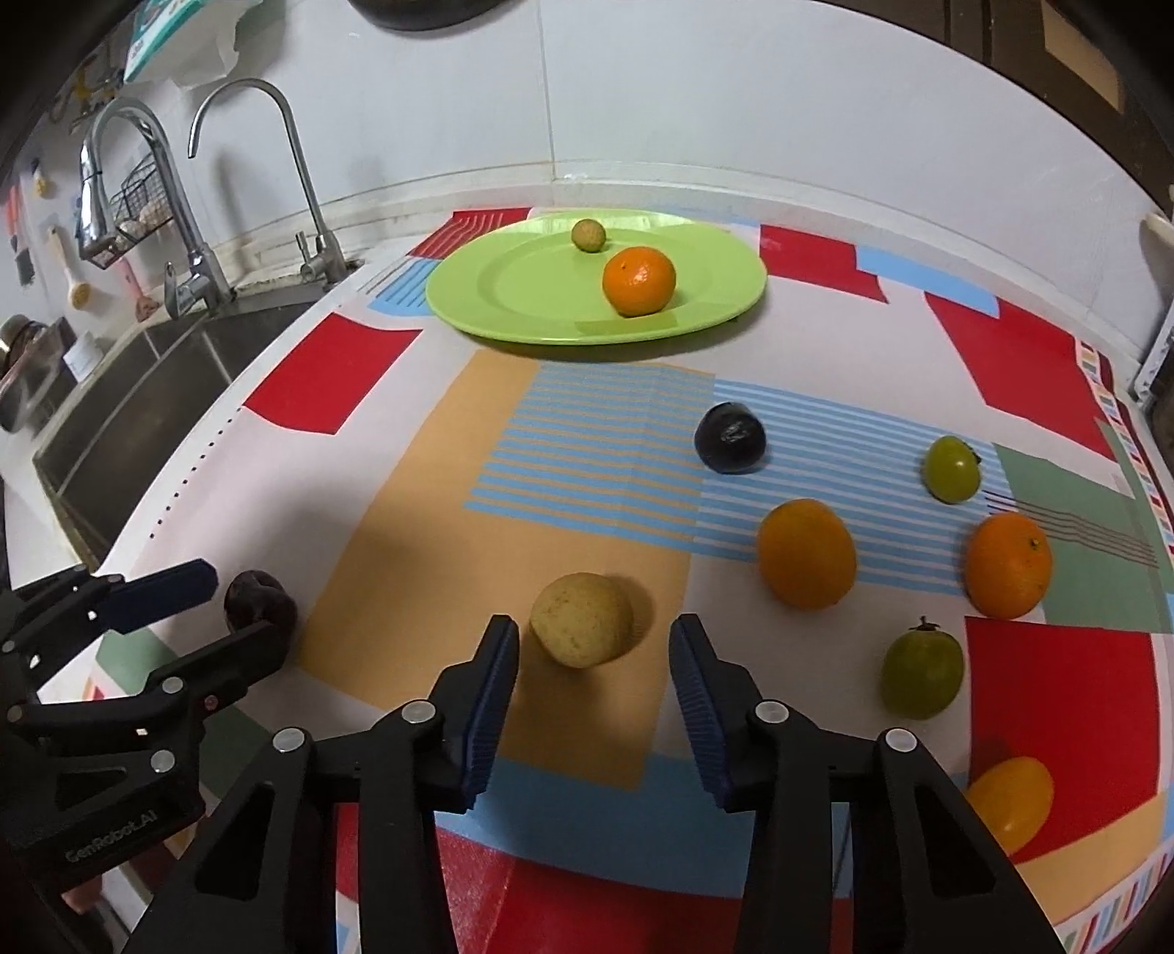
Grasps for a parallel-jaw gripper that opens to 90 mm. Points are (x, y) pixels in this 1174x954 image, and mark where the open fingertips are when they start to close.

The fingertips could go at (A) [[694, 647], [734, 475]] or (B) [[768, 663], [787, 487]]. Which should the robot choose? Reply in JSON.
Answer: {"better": "B", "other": "misses"}

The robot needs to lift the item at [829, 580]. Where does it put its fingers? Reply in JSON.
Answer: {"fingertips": [[727, 523], [866, 617]]}

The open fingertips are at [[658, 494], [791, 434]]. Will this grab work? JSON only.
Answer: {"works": true}

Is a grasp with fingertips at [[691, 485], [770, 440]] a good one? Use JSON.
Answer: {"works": true}

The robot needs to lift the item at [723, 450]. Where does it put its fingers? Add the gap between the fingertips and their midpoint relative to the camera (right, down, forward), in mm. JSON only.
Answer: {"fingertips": [[666, 440], [786, 470]], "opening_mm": 49, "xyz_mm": [51, -19, 168]}

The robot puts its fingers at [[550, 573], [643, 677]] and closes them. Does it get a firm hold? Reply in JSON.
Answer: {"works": true}

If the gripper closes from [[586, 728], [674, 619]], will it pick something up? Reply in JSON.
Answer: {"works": false, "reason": "slips"}

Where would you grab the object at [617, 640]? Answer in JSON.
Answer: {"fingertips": [[502, 644], [667, 613]]}

